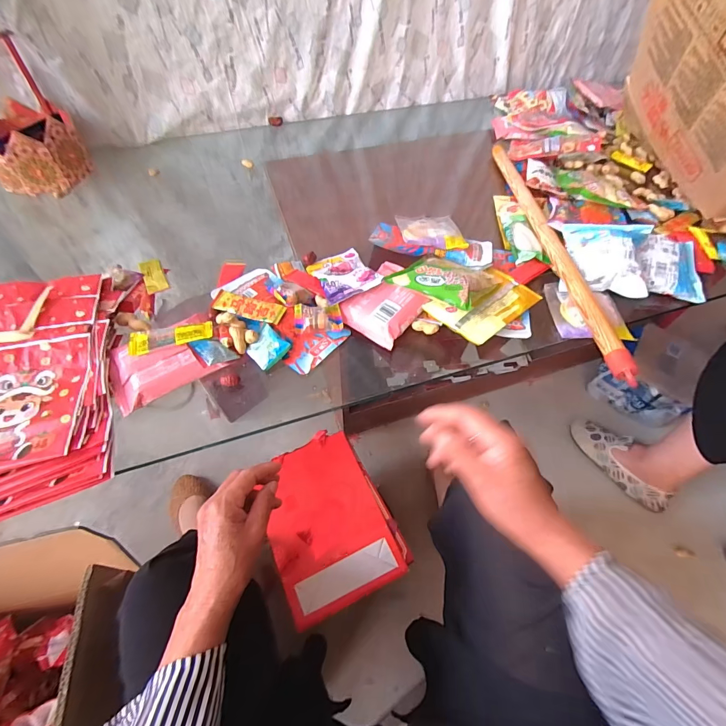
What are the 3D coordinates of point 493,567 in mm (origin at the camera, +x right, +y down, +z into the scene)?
(135, 212, 377)

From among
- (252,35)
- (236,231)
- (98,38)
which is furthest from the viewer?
(236,231)

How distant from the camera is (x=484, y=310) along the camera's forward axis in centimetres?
50.8

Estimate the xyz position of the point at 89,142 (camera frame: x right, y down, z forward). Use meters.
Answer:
(-0.546, -0.440, 0.727)

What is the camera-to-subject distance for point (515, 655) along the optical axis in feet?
1.110

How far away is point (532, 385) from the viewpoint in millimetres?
1018

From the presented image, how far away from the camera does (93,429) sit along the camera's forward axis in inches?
16.20

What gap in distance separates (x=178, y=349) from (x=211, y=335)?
0.043 m

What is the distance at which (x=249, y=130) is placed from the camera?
85.8cm

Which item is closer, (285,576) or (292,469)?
(285,576)

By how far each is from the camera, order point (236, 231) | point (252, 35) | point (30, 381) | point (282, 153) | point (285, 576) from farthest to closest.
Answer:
point (236, 231), point (282, 153), point (252, 35), point (285, 576), point (30, 381)

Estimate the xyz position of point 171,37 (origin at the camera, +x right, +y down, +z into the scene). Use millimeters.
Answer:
(-366, -623, 698)

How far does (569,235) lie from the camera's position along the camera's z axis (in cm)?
57.2

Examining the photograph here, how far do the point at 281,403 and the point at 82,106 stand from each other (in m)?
0.737

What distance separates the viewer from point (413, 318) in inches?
20.21

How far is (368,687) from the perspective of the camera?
2.160 ft

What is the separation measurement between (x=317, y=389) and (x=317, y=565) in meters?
0.499

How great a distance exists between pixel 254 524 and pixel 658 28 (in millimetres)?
881

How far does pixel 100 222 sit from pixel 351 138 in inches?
25.83

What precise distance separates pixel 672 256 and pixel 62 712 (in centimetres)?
95.6

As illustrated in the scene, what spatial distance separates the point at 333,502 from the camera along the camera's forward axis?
2.088ft

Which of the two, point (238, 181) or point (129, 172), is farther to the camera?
point (238, 181)

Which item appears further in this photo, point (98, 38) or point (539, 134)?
point (539, 134)
